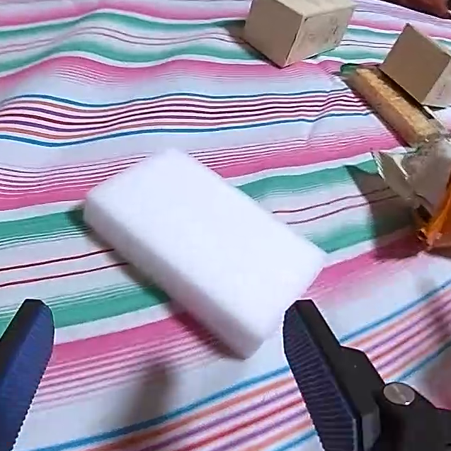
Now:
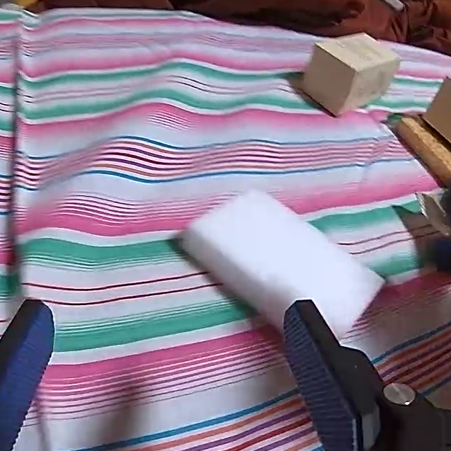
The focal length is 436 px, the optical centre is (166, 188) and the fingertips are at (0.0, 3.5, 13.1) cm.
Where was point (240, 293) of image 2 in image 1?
[149, 274]
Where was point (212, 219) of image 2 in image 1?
[112, 186]
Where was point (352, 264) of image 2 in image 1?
[290, 236]
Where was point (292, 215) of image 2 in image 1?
[216, 179]
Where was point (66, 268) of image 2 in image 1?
out of view
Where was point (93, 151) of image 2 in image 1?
out of view
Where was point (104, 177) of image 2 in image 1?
out of view
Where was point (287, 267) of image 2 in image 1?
[208, 242]
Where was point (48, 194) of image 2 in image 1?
out of view
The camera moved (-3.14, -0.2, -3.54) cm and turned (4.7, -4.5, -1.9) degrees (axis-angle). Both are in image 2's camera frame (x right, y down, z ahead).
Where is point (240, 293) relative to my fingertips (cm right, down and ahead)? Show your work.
Match in image 1: (149, 274)
Lens distortion: small
With the camera's turn undone = (149, 274) rotated by (-4.7, 4.5, 1.9) degrees = (180, 312)
Disparity in x = 180 - 240 = -60 px
Pixels from centre = 180 - 166 = 14 px
Depth = (focal length * move right - pixels from centre * move ahead) / disparity = (436 * (-3.14) - 14 * (-3.54)) / (-60) = (-1369.04 - (-49.56)) / (-60) = -1319.48 / (-60) = 22.0 cm
Right of the camera: about 3.8 cm
Down from the camera: about 5.5 cm
From the fingertips = (right, down, depth) - fingertips = (3.8, 5.5, 22.0) - (0.0, 3.5, 13.1) = (3.8, 2.0, 8.9) cm
Between the fingers? no
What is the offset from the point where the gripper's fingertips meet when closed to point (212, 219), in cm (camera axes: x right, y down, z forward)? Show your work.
Match in image 1: (112, 186)
Lens distortion: small
With the camera's turn undone = (112, 186) rotated by (-4.7, 4.5, 1.9) degrees = (146, 221)
Disparity in x = 146 - 212 = -66 px
Pixels from centre = 146 - 166 = -20 px
Depth = (focal length * move right - pixels from centre * move ahead) / disparity = (436 * (-3.14) - (-20) * (-3.54)) / (-66) = (-1369.04 - 70.8) / (-66) = -1439.84 / (-66) = 21.8 cm
Right of the camera = (x - centre x) * depth / focal length = (212 - 166) * 21.8 / 436 = 2.3 cm
Down from the camera = (y - centre y) * depth / focal length = (219 - 188) * 21.8 / 436 = 1.6 cm
From the fingertips = (right, down, depth) - fingertips = (2.3, 1.6, 21.8) - (0.0, 3.5, 13.1) = (2.3, -1.9, 8.7) cm
Between the fingers? no
